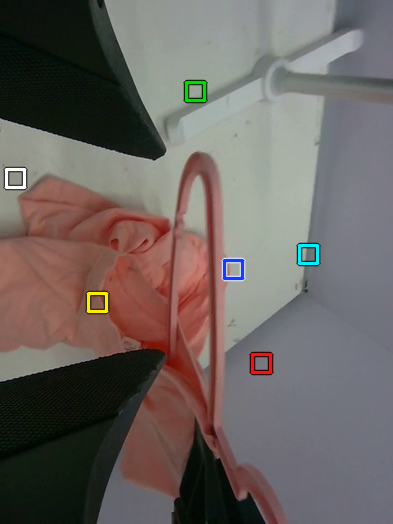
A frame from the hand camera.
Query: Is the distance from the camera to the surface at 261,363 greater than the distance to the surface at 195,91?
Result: yes
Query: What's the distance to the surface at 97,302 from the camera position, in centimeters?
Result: 30.6 cm
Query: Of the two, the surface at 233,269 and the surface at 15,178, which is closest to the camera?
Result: the surface at 15,178
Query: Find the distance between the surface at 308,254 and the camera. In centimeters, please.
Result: 84.2 cm
